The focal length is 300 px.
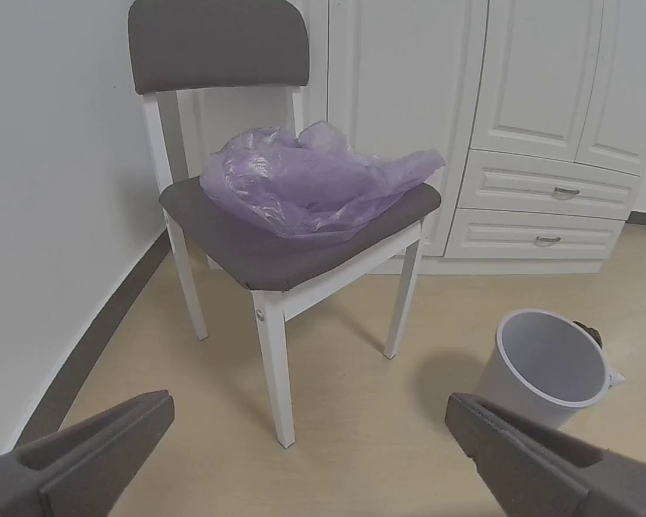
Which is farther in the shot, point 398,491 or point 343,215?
point 398,491

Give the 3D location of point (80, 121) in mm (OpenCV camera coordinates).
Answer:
(-608, -342, 583)

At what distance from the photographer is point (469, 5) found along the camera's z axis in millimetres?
557

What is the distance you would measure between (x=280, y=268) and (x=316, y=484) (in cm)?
44.9

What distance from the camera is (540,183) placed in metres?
0.82

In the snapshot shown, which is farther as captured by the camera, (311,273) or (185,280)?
(185,280)

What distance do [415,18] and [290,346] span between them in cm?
87.5

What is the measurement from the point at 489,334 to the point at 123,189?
117.2cm

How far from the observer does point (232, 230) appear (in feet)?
1.16

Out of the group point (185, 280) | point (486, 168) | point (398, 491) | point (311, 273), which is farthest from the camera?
point (486, 168)

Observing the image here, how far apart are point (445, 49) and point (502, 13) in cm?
19.3

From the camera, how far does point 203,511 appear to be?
420mm

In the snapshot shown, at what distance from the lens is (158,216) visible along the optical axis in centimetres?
103.3

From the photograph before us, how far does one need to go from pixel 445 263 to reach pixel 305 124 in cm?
64.8

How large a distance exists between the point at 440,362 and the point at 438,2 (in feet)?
2.92

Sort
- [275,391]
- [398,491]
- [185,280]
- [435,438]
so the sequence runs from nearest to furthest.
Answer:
[275,391] → [398,491] → [435,438] → [185,280]

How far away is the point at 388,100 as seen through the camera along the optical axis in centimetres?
70.2

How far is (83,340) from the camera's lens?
2.030 feet

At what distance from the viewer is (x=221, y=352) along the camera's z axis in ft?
2.40

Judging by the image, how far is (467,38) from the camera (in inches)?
23.86

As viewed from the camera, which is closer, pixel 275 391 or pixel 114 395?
pixel 275 391

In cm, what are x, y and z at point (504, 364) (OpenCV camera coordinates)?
(29.8, 17.4, 44.0)

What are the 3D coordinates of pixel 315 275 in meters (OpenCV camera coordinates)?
(-0.008, 0.018, 0.319)
